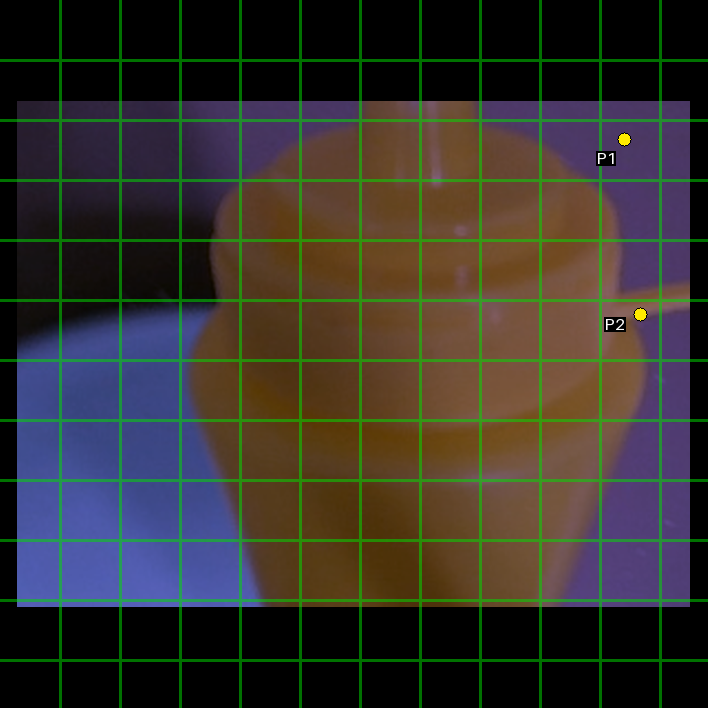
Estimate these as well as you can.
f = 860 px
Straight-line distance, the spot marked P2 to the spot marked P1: 6.5 centimetres.
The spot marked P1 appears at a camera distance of 27.7 centimetres.
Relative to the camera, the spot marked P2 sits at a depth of 30.5 centimetres.
